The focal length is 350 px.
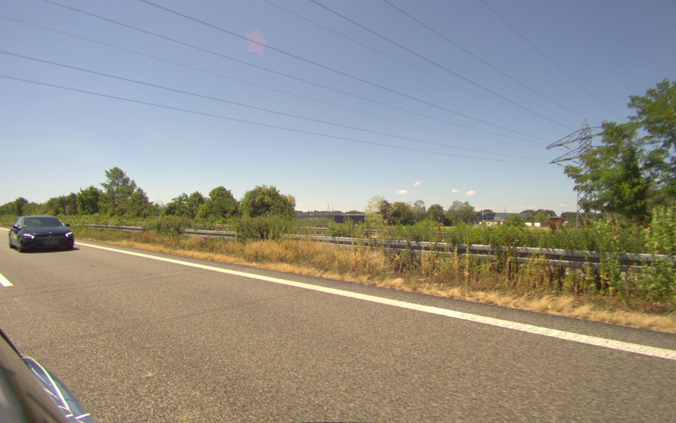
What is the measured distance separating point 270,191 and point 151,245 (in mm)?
32902

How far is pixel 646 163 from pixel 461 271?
2349cm

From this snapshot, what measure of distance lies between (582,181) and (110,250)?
28.3m

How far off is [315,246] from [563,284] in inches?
229

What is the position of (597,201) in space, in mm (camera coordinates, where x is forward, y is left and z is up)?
(23708, -17851, 577)

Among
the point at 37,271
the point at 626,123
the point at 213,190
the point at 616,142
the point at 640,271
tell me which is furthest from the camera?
the point at 213,190

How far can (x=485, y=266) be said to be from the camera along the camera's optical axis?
23.5 feet

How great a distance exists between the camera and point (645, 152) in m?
22.3

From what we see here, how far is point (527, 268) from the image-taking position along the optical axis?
22.5 feet

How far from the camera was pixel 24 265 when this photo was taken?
1068 centimetres

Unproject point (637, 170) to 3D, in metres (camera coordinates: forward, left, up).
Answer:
(22.33, -19.35, 2.49)

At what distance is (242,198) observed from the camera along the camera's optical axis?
181 feet

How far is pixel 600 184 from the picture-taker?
928 inches

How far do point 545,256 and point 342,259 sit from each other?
14.5 feet

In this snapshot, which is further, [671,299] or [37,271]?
[37,271]

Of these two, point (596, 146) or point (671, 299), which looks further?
point (596, 146)

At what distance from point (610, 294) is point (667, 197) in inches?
918

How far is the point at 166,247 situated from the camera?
14969 millimetres

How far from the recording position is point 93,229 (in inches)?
957

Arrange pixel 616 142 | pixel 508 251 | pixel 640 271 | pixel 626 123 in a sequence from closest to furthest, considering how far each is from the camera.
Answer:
pixel 640 271
pixel 508 251
pixel 626 123
pixel 616 142

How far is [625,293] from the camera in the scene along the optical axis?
571cm

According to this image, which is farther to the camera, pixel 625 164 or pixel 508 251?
pixel 625 164

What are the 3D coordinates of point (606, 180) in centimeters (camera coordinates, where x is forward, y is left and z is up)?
(2315, -1802, 192)
